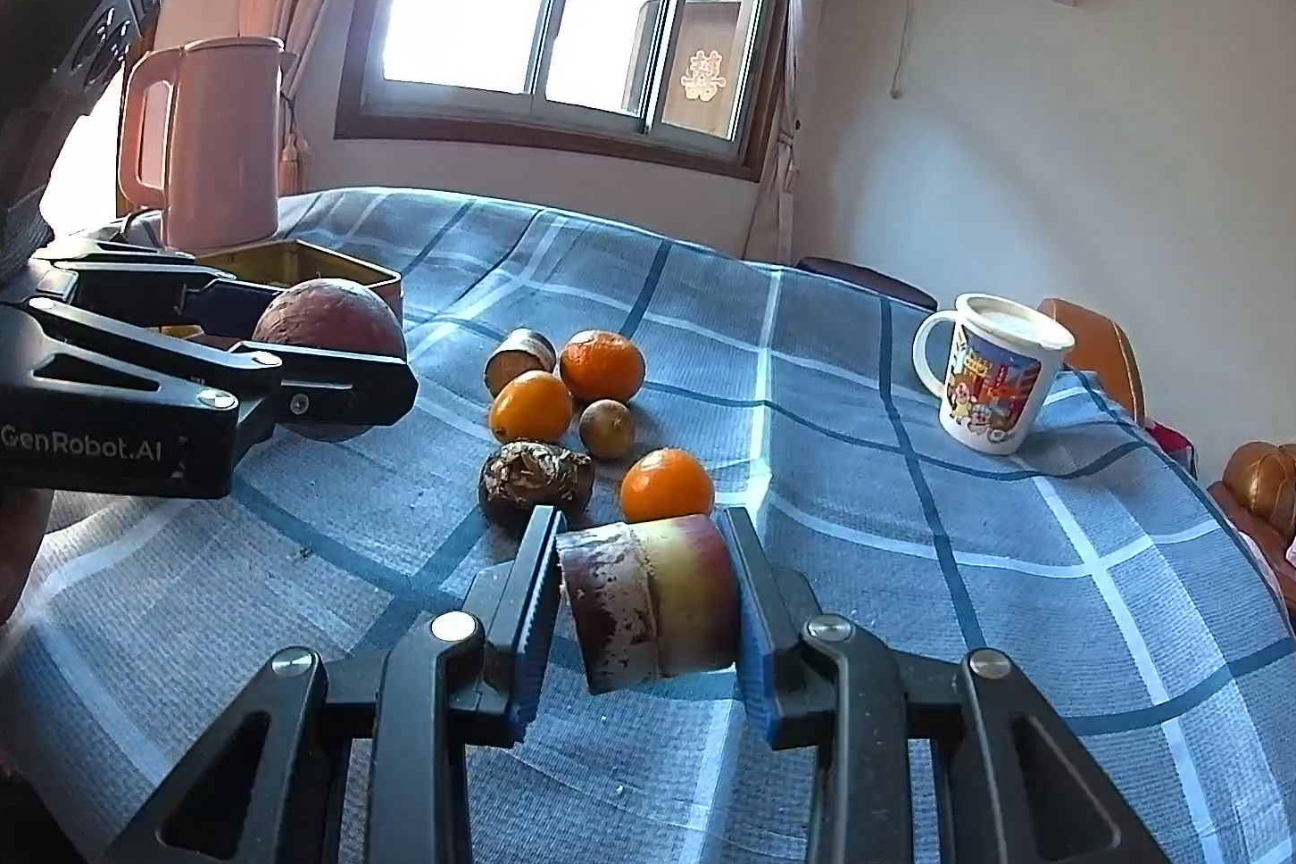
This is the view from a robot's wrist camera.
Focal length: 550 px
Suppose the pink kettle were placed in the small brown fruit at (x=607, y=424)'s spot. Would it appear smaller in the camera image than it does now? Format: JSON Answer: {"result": "no"}
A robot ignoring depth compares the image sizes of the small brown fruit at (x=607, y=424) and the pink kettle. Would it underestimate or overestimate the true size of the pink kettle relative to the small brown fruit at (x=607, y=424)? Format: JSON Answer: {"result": "underestimate"}
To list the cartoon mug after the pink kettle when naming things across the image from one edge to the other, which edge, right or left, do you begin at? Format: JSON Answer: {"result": "left"}
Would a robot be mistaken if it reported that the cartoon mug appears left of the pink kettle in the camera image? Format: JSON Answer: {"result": "yes"}
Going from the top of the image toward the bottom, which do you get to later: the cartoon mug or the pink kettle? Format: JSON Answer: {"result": "the cartoon mug"}
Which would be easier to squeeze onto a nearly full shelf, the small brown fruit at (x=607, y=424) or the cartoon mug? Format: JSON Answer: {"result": "the small brown fruit"}
